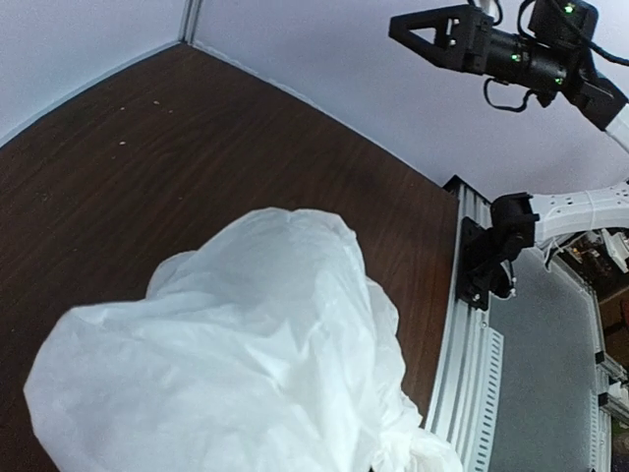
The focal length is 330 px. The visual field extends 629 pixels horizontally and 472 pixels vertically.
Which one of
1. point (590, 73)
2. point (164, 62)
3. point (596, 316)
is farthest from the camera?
point (596, 316)

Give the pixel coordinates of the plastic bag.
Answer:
(246, 354)

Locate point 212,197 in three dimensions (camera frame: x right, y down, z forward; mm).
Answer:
(-144, -64, 415)

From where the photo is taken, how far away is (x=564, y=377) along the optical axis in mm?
502

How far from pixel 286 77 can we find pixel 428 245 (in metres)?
0.46

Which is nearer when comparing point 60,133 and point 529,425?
point 60,133

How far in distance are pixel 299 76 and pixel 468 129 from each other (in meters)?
0.37

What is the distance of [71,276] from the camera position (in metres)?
0.28

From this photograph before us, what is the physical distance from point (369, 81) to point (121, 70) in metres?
0.48

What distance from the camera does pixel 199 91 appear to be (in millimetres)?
519

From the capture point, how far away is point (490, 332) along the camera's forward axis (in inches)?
18.97

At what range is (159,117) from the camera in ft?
1.48

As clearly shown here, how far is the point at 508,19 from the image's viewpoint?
0.42 m

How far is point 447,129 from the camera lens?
61.6cm

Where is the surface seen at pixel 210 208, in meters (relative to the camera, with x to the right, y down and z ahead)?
(-0.143, -0.047, 0.403)

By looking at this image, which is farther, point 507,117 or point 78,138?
point 507,117

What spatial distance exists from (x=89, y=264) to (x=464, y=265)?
54.6 centimetres

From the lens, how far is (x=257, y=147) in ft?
1.63
